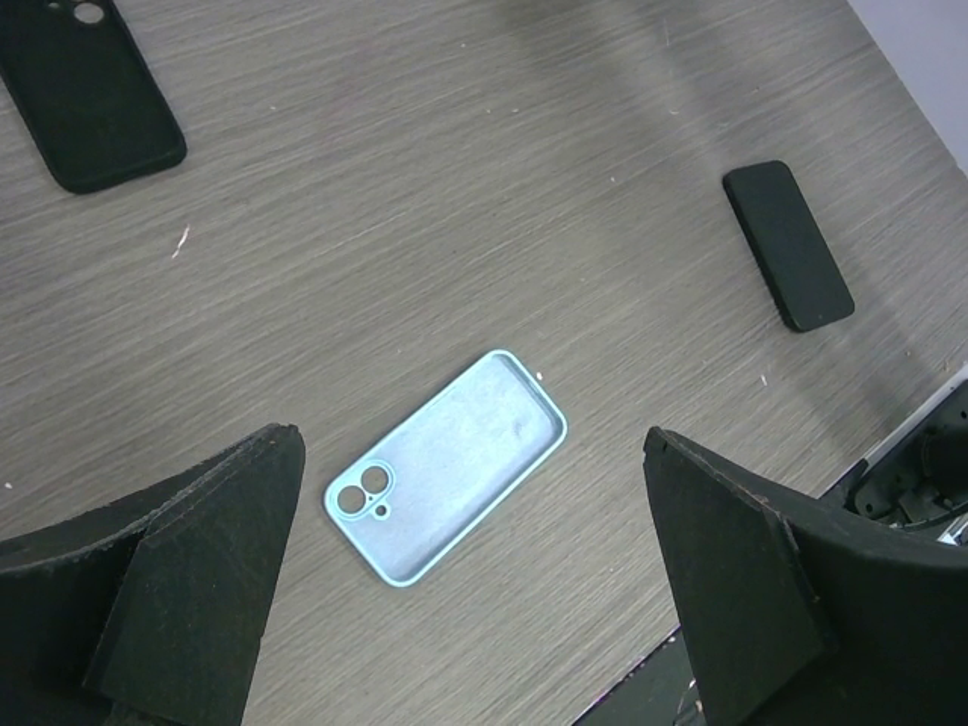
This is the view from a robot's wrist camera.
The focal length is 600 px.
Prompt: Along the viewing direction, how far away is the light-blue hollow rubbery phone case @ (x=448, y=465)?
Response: About 36.9 centimetres from the camera.

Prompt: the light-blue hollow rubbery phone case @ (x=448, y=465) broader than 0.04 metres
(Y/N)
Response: Y

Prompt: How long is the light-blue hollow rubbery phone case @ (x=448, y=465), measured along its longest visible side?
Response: Best guess, 15.2 centimetres.

